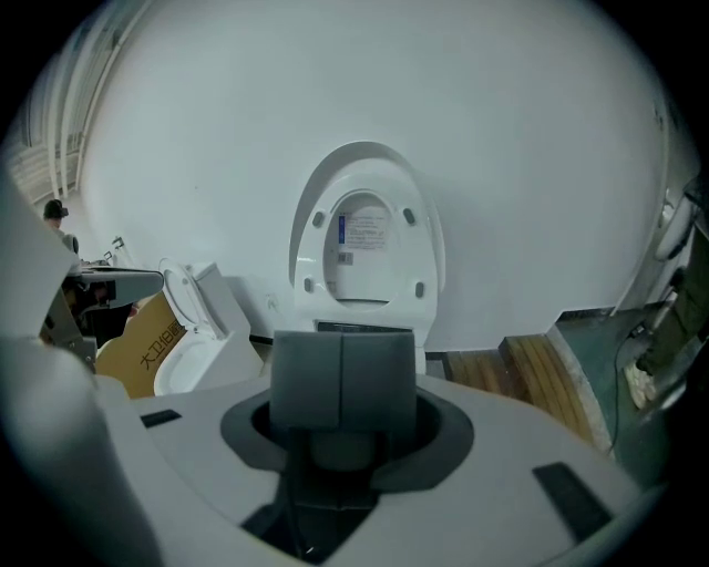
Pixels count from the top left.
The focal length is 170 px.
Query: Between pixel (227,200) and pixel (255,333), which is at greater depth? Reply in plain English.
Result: Looks like pixel (255,333).
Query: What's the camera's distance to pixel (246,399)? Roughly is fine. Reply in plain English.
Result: Approximately 6 centimetres.
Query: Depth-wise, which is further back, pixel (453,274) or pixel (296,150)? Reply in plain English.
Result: Pixel (453,274) is the more distant one.
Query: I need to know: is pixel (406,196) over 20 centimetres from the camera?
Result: yes
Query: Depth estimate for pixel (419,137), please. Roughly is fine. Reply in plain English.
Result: 35 centimetres, roughly.
